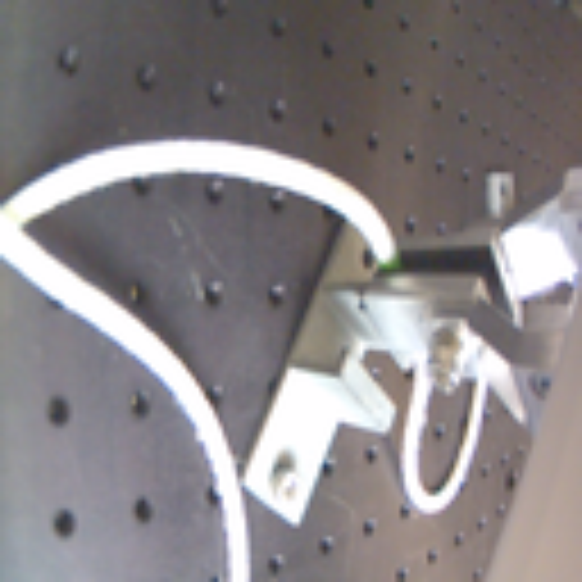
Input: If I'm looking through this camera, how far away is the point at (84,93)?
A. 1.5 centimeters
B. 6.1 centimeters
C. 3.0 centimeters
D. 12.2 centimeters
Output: D
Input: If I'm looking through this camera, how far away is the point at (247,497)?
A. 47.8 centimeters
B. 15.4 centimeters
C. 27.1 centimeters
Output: B
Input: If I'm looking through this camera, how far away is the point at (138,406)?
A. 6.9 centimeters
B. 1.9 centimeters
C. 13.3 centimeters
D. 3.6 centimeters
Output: C
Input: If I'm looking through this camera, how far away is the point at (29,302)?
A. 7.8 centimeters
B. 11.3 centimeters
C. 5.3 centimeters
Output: B
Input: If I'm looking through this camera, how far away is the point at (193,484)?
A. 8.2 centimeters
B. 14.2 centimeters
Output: B
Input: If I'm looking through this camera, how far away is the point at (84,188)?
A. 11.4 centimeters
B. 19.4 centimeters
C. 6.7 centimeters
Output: A
